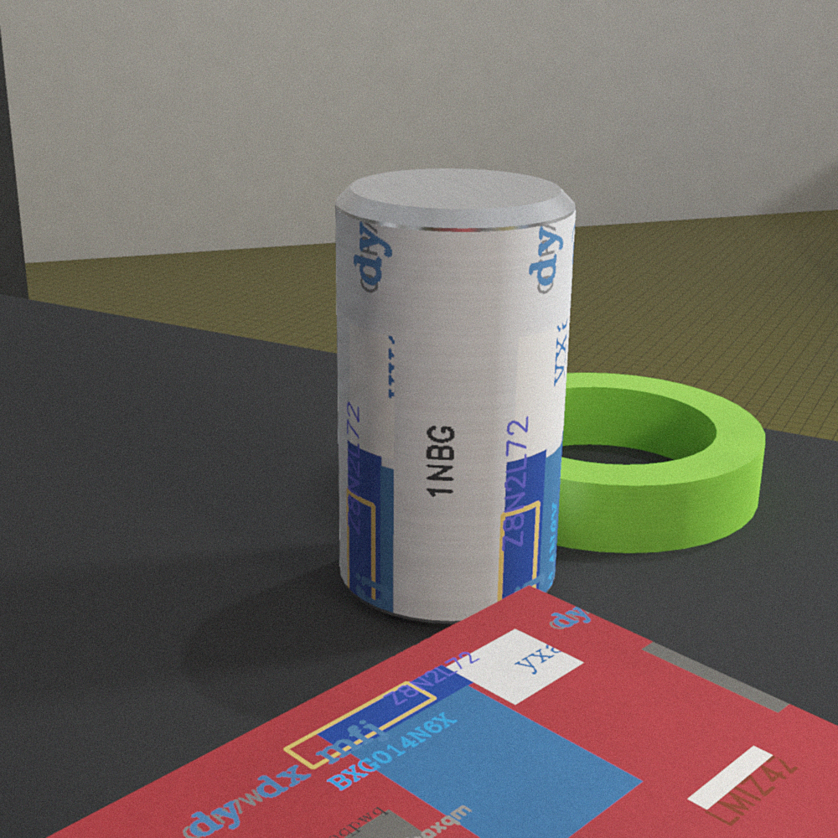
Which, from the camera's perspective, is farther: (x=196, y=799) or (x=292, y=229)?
(x=292, y=229)

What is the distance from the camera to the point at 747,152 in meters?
3.857

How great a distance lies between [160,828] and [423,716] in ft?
0.117

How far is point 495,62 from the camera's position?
3499 mm

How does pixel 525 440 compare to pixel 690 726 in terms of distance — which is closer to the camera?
pixel 690 726

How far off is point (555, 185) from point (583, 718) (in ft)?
0.718

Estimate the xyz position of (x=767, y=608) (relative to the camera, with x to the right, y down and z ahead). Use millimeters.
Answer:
(104, 57, 375)

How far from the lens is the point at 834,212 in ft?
13.100

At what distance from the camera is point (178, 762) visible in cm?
30.3

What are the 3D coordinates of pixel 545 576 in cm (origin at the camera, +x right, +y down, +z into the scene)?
(3.7, 4.7, 37.0)

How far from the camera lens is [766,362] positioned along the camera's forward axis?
258.6 centimetres

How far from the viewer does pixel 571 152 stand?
3.668 metres

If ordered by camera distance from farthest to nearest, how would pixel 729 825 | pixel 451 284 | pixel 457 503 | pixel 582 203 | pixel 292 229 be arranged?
1. pixel 582 203
2. pixel 292 229
3. pixel 457 503
4. pixel 451 284
5. pixel 729 825

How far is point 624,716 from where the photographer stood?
0.157 m

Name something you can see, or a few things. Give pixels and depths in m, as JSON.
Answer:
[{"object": "can", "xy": [450, 387], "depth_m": 0.331}]

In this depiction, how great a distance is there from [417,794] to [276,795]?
0.052ft

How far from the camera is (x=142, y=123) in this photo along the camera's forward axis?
3.252 metres

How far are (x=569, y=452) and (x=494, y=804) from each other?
1.148 feet
